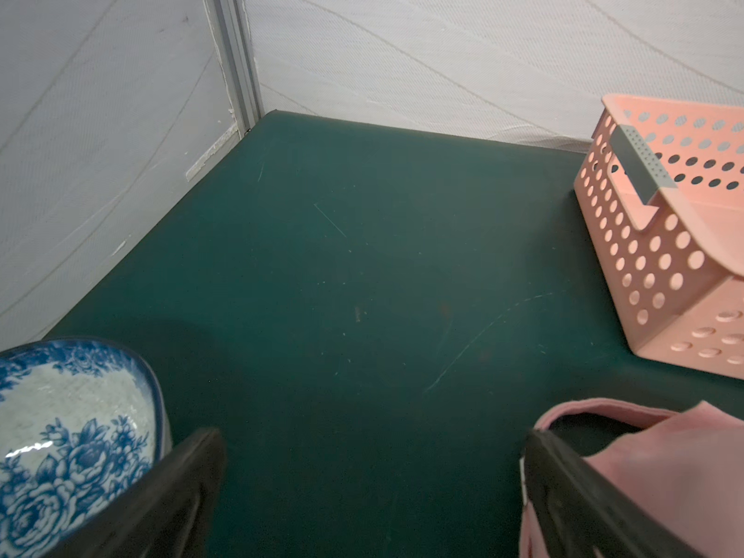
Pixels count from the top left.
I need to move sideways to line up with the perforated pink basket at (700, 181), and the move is 31.1 cm right.
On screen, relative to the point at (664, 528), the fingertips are higher.
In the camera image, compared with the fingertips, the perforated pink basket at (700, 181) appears higher.
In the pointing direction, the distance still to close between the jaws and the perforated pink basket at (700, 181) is 23.5 cm.
